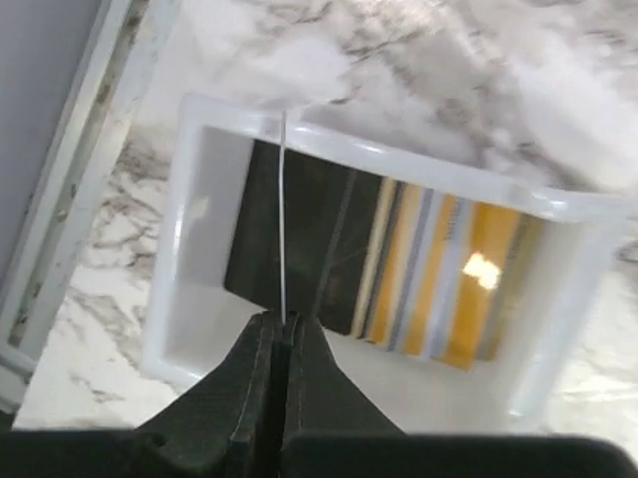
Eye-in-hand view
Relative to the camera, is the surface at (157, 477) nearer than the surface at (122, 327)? yes
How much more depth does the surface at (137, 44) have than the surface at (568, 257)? Looks like 5.1 cm.
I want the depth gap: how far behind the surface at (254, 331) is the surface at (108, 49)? The surface at (108, 49) is farther by 19.4 cm.
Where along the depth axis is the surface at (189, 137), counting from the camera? The depth is 26.3 cm.
